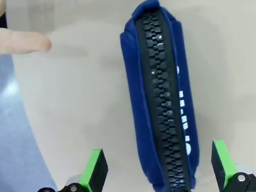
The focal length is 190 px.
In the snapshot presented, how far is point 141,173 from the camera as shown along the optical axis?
0.916 feet

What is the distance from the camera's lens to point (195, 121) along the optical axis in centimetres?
25.0

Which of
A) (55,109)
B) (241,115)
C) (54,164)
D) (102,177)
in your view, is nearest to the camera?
(102,177)

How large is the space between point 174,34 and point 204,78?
7.1cm

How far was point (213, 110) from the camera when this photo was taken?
0.801 feet

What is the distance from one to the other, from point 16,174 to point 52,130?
1.718 m

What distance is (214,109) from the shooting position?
0.244m

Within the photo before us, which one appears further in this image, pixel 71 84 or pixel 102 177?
pixel 71 84

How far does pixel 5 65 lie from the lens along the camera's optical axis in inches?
50.69

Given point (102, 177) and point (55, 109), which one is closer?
point (102, 177)

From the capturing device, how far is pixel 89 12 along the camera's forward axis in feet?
0.778

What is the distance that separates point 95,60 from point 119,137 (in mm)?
111

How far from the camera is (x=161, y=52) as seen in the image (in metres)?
0.154

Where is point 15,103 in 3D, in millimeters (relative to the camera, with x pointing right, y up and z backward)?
(-893, -61, -1351)

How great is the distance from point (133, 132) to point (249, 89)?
0.573 feet

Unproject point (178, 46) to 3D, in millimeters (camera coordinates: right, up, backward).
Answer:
(59, 59, -220)

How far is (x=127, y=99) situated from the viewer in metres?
0.256

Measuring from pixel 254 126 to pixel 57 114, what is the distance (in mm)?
294

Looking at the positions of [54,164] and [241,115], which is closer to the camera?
[241,115]

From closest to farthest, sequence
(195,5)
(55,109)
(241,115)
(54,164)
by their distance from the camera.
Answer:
1. (195,5)
2. (241,115)
3. (55,109)
4. (54,164)

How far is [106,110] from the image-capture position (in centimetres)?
26.4

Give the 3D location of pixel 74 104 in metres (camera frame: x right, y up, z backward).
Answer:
(-0.077, -0.012, -0.268)

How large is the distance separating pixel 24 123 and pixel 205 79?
1486 mm
